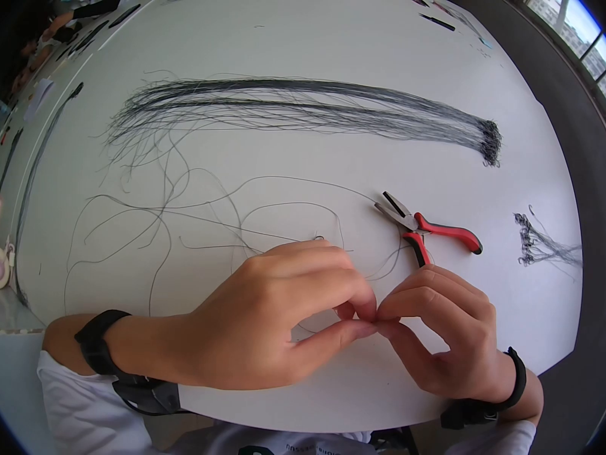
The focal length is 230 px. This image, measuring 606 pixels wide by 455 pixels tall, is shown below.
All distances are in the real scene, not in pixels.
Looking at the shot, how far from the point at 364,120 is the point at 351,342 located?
206 mm

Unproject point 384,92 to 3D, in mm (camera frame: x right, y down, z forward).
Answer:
(95, -160, 230)

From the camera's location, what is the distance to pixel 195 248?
18.4cm

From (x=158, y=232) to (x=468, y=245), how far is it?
0.977 ft

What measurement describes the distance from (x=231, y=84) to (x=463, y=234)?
0.297 m

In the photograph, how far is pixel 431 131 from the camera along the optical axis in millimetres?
222

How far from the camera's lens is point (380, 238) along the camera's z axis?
0.631ft

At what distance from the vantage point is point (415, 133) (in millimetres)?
219

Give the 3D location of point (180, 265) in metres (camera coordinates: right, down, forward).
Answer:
(-0.107, 0.033, 0.181)

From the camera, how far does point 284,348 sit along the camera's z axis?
0.101 metres

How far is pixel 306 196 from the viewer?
0.649 ft

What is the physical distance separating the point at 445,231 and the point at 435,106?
0.163 metres

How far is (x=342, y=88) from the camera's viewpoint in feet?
0.745

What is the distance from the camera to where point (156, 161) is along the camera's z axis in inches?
7.94

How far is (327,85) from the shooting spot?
22.7cm

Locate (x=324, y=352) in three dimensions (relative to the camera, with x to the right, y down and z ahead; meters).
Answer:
(0.011, 0.064, 0.107)

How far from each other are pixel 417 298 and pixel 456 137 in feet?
0.742

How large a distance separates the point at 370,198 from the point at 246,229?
11.0 cm
